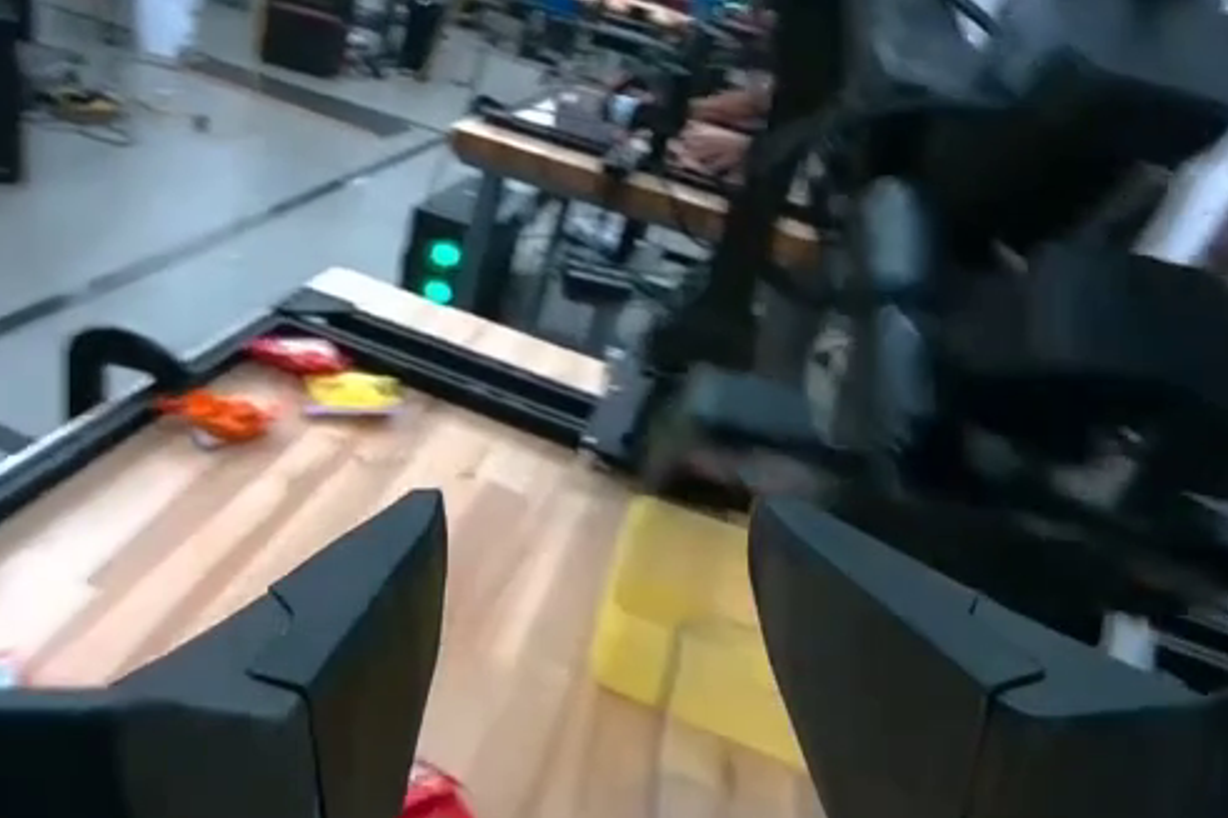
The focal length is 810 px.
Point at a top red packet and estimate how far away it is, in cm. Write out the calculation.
Pixel: (296, 356)
Edges: (251, 356), (343, 356)
Apparent size = 343 - 251 = 92 px
Physical size ≈ 8.0 cm
Distance = focal length × physical size / apparent size = 810 × 8.0 / 92 = 70.4 cm
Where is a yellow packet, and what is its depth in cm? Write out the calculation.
Pixel: (346, 393)
Edges: (308, 393), (401, 393)
Apparent size = 401 - 308 = 93 px
Physical size ≈ 7.8 cm
Distance = focal length × physical size / apparent size = 810 × 7.8 / 93 = 67.9 cm
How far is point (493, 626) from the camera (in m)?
0.523
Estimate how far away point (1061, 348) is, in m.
0.195
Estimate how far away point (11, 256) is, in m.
2.615
